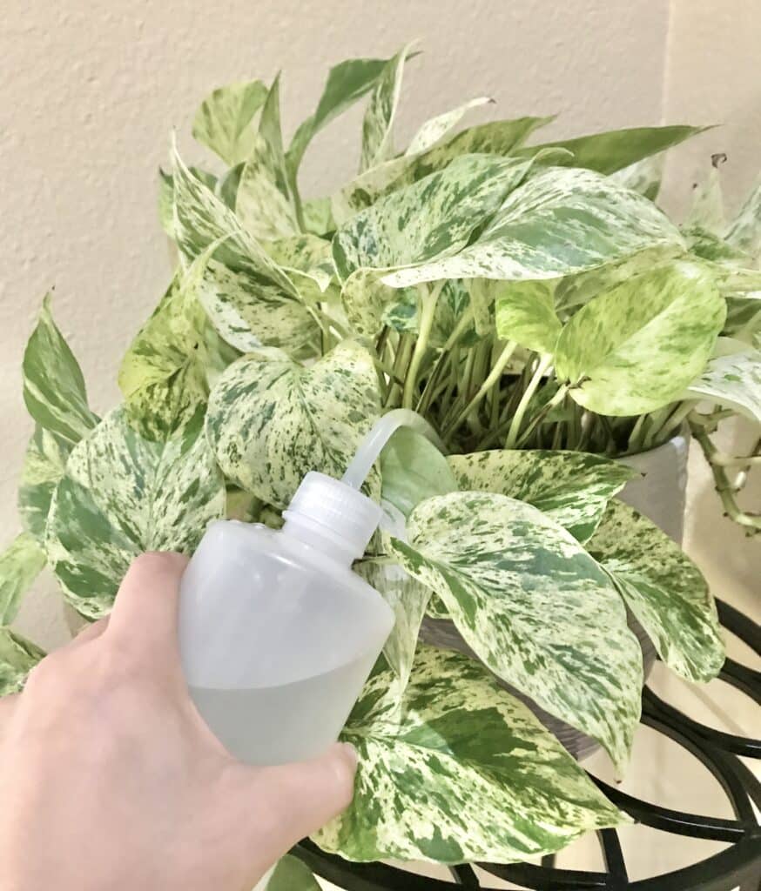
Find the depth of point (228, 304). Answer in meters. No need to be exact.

About 0.48 meters from the camera.

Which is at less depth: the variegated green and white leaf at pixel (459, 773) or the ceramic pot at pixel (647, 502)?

It looks like the variegated green and white leaf is nearer.

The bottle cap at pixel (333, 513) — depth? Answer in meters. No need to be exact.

0.44 meters or so.

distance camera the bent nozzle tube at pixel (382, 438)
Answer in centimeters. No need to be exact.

It's about 45 centimeters away.

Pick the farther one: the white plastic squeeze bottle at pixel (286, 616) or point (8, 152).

Point (8, 152), I'd say.

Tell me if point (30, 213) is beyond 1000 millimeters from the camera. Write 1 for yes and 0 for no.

0

